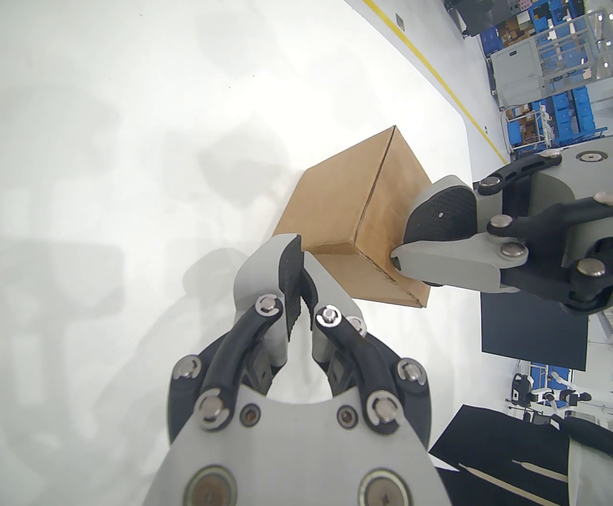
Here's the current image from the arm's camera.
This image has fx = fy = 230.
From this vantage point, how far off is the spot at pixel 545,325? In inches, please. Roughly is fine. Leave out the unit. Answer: 31
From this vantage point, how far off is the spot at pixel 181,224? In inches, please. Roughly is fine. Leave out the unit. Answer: 5
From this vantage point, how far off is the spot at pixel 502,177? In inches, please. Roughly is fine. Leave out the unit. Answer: 4
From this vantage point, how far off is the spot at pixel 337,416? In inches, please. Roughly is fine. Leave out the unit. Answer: 2
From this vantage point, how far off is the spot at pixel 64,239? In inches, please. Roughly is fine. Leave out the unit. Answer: 4
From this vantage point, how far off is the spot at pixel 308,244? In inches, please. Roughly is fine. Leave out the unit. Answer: 5
